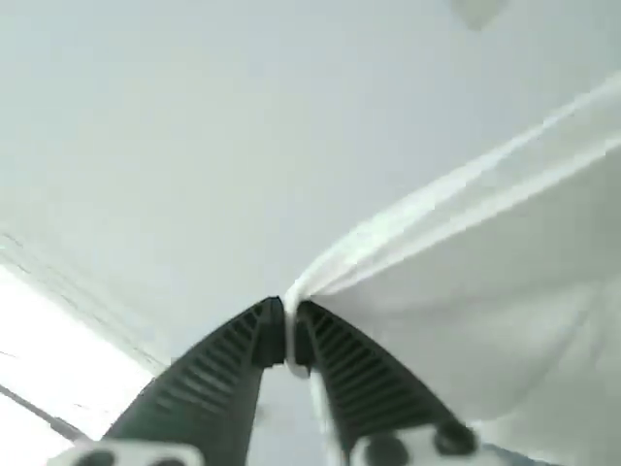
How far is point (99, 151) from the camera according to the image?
42.2cm

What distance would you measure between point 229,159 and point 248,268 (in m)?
0.116

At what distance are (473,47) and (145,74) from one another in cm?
28.5

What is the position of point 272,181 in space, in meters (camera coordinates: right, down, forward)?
(-0.036, -0.051, 0.424)

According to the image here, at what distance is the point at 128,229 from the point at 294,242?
0.563ft

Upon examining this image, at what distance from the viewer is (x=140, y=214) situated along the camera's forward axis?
444mm

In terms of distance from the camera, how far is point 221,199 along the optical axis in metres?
0.433

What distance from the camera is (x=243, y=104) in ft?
1.302

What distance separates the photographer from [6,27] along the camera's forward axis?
37.9cm

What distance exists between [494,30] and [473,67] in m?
0.031

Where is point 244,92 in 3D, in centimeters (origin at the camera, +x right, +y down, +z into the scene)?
(-5.8, -12.7, 39.3)

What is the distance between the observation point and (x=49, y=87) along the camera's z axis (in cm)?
40.0

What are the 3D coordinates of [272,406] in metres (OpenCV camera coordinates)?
(-0.053, 0.247, 0.631)

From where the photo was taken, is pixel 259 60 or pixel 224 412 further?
pixel 259 60

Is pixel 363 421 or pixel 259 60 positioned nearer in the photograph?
pixel 363 421

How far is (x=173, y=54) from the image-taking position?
1.258ft

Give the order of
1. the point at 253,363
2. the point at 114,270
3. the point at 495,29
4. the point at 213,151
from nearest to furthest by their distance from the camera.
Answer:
the point at 253,363, the point at 495,29, the point at 213,151, the point at 114,270

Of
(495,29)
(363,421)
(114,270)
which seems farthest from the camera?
(114,270)

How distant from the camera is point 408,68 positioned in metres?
0.379

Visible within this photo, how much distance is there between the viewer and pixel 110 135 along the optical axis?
1.361 ft

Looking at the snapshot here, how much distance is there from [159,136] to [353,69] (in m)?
0.189

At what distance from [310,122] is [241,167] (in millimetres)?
79
